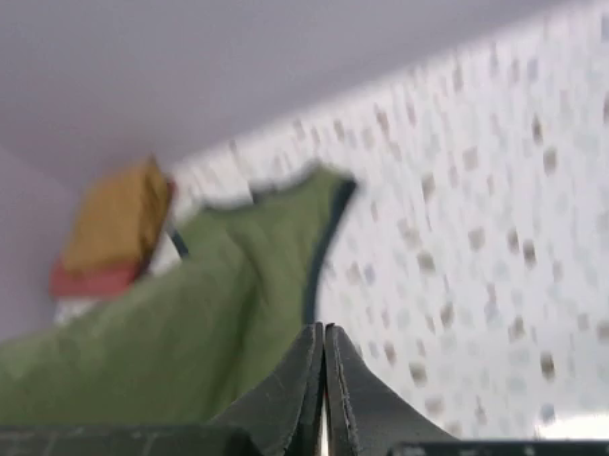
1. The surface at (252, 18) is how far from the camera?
73.0 centimeters
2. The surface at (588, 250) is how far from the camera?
50.0 centimeters
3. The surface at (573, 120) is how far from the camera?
57.3 centimeters
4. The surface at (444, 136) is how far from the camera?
66.0 centimeters
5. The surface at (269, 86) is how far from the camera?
83.3 centimeters
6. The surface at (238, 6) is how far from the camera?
71.7 centimeters
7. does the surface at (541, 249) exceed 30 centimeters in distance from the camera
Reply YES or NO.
YES
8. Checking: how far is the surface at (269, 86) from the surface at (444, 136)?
30.3 centimeters
